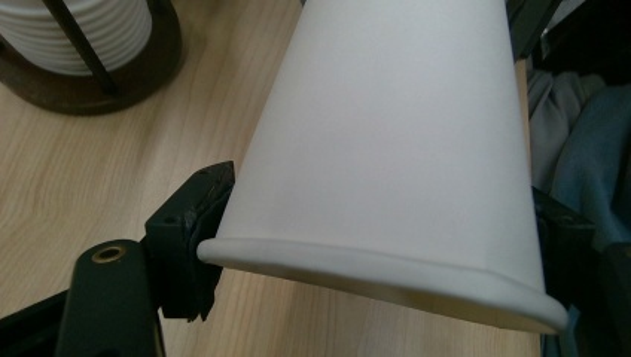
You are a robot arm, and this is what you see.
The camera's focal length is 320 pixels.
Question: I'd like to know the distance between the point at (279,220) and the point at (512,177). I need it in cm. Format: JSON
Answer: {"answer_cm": 4.7}

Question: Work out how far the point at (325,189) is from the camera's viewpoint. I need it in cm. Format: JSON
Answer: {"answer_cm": 6.1}

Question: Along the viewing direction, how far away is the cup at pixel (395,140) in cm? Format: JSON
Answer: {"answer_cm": 6.2}

